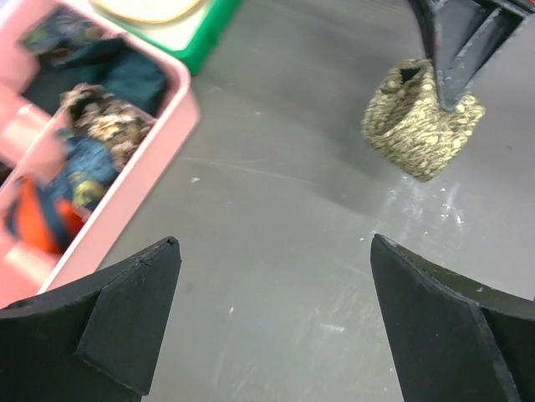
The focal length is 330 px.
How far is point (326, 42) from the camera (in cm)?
42.2
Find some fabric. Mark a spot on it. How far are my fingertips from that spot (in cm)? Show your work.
Where the fingertips would meet: pixel (273, 243), depth ≈ 14.9 cm
Fabric: pixel (405, 123), depth ≈ 26.0 cm
Forward = object depth − fingertip depth = 26.0 − 14.9 = 11.1 cm
Right of the fingertips ≈ 10.6 cm
Down from the fingertips ≈ -8.1 cm
Distance = √(forward² + right² + down²) = √(11.1² + 10.6² + (-8.1)²) = 17.4 cm
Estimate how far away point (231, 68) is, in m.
0.426
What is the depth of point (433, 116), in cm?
26.0
